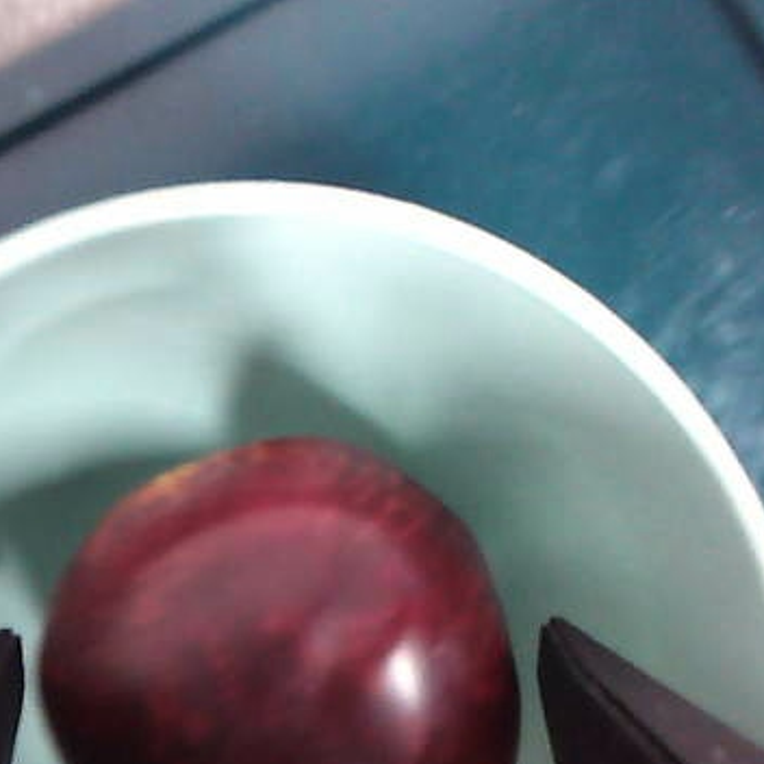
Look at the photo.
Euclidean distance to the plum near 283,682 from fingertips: 2.6 centimetres
